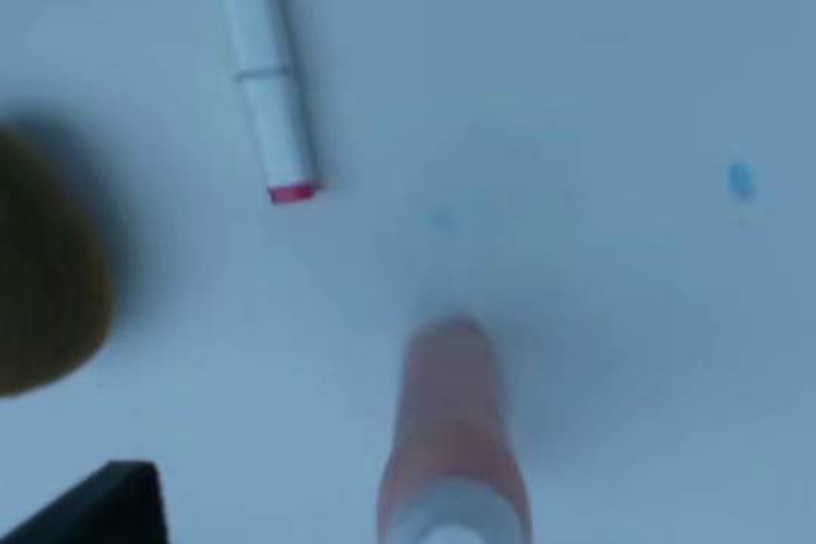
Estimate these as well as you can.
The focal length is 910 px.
Along the approach direction, how far must the gripper still advance to reach the pink bottle at (451, 467)? No need to be exact. Say it as you would aloud.
six centimetres
How far do the arm's fingertips sit from the kiwi at (46, 279)? No need to be exact. Say it as you would aloud.
seventeen centimetres
How far away is the marker at (261, 50) from the hand's fingertips? No need to be exact. Say it as you would aloud.
seventeen centimetres
Need the left-right offset of the pink bottle at (451, 467) wrt the fingertips. No need to be exact. Say it as you would aloud.
one centimetre left
